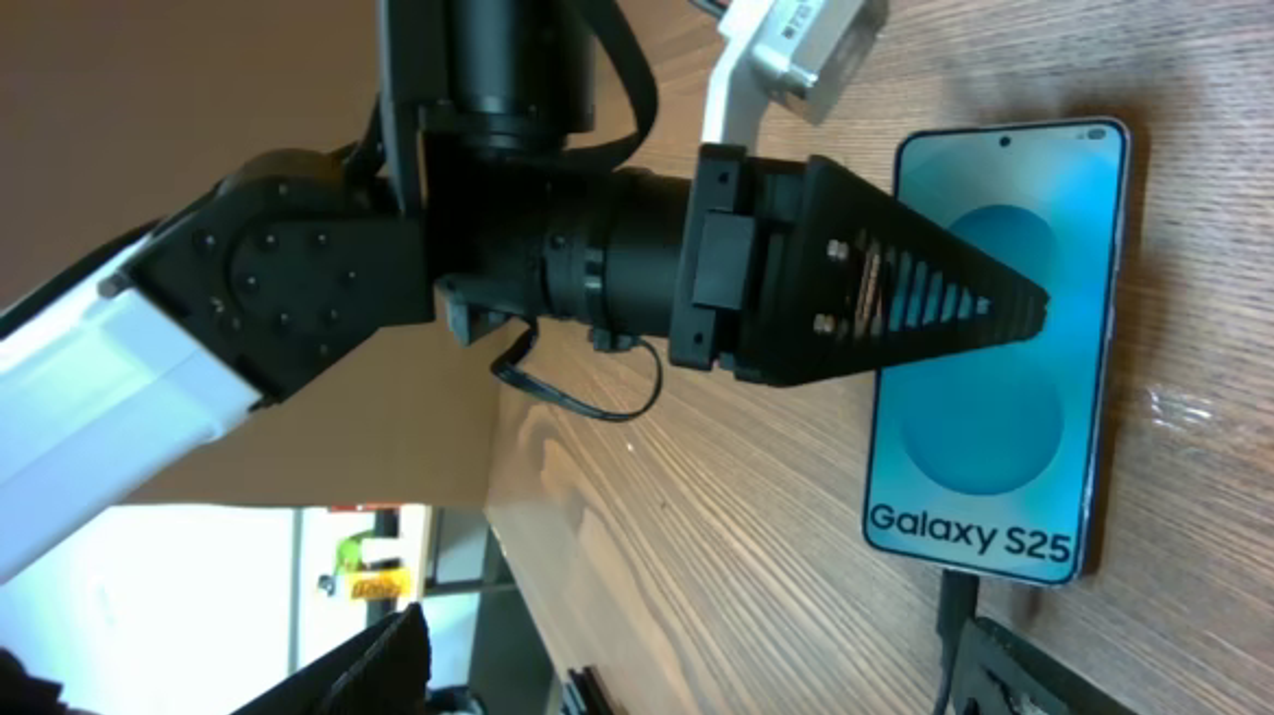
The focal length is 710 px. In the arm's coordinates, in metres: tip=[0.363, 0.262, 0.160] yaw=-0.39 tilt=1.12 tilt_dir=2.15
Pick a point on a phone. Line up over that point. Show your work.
Phone: pixel (987, 415)
Where the gripper would land: (1260, 567)
Offset right in the image ~ -0.067 m
Offset up in the image ~ 0.043 m
Image right, in the arm's axes = (cos(yaw), sin(yaw)) = (cos(-0.39), sin(-0.39)) = (0.925, -0.380)
Image up, in the arm's axes = (-sin(yaw), cos(yaw)) = (0.380, 0.925)
Move = offset right * image right + offset up * image up = -0.067 * (0.925, -0.380) + 0.043 * (0.380, 0.925) = (-0.046, 0.065) m
Goal = tip + move = (0.363, 0.262) + (-0.046, 0.065) = (0.317, 0.327) m
Distance to move = sqrt((-0.046)**2 + 0.065**2) = 0.080 m
Lined up to begin with (within 0.02 m)? 0.080 >= 0.02, so no
